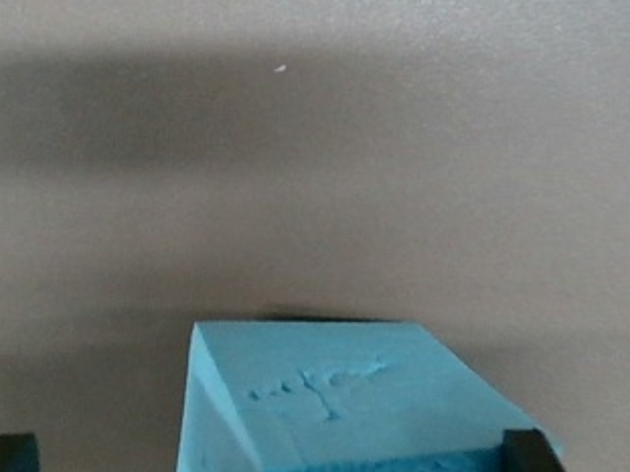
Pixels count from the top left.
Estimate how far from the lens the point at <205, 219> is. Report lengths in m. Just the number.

0.195

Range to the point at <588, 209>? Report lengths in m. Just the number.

0.194

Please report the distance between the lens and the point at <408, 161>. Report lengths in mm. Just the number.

191

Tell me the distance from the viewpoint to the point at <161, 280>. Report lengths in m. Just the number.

0.199

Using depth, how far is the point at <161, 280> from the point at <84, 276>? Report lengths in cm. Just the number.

1.9

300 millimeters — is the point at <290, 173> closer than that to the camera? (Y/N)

Y

